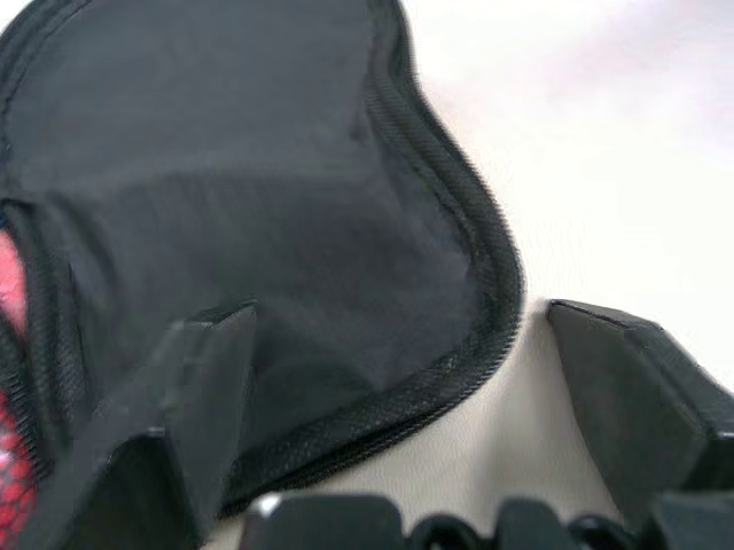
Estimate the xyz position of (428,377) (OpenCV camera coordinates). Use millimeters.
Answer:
(14, 22, 98)

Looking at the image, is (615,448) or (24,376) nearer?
(615,448)

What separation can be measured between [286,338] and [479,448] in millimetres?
48

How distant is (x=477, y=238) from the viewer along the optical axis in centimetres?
11.0

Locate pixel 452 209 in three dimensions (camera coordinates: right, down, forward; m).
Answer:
(0.022, -0.017, 0.115)

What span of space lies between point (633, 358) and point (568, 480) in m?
0.031

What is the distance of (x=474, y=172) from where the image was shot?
0.124 m

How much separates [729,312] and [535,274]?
0.042 meters

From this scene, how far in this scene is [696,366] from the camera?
6.8 cm

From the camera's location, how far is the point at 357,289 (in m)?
0.109

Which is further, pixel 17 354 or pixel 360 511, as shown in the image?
pixel 17 354

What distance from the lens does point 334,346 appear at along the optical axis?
0.103 metres

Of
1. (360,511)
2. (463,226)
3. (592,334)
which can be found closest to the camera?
(360,511)

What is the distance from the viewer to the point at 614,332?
3.08 inches

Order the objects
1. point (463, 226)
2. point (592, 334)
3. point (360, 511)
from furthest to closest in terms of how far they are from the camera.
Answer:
point (463, 226)
point (592, 334)
point (360, 511)

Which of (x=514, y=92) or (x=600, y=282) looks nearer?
(x=600, y=282)

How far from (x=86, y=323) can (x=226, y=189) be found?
50 millimetres

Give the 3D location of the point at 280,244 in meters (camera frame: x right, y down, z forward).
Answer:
(-0.022, -0.008, 0.117)

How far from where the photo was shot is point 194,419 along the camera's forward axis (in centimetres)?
6.4

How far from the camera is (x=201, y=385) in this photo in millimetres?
66

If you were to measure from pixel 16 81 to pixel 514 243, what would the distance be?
21.7cm

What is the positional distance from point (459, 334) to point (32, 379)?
0.098 metres

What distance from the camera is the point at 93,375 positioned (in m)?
0.106
